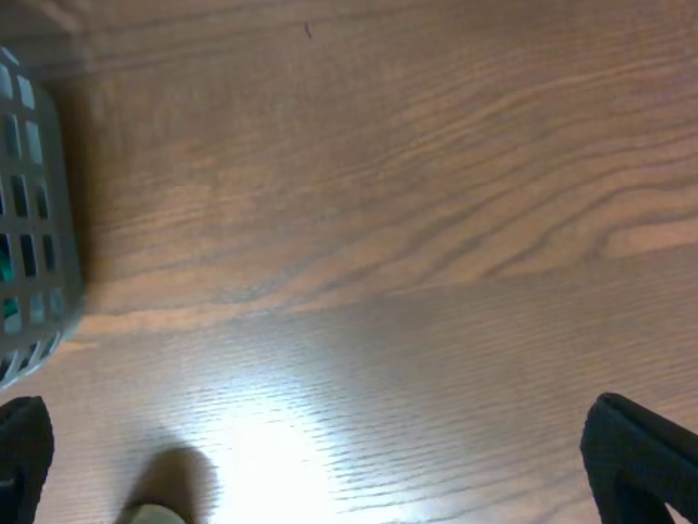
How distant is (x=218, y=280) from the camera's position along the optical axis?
0.346 m

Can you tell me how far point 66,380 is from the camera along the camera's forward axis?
355 millimetres

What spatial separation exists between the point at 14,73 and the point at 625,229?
0.406m

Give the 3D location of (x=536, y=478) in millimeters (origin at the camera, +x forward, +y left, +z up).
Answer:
(343, -131, -151)

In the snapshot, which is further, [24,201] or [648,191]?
[648,191]

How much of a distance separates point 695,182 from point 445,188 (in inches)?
6.40

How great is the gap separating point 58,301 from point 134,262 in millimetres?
59

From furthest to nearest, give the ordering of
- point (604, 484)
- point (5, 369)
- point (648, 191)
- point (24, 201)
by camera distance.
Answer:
point (648, 191) > point (24, 201) > point (5, 369) > point (604, 484)

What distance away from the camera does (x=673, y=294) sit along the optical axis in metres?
0.333

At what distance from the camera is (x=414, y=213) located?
1.107 feet

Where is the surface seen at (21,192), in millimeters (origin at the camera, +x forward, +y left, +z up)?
(279, 197, 42)

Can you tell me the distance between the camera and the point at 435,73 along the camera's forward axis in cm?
33.2

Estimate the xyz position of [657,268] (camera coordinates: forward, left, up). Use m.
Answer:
(0.332, -0.206, -0.005)

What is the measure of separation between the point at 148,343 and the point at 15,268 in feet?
0.368

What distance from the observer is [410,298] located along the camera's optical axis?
34.0 centimetres

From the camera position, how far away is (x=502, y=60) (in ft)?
1.081

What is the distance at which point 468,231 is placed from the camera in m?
0.336

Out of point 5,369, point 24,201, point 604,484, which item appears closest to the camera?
point 604,484

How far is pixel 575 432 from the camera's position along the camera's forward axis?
34.0cm

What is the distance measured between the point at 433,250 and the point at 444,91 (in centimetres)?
10.9

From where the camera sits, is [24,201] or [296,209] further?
[296,209]

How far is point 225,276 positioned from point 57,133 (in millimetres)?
157

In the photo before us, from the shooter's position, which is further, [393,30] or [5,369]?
[393,30]
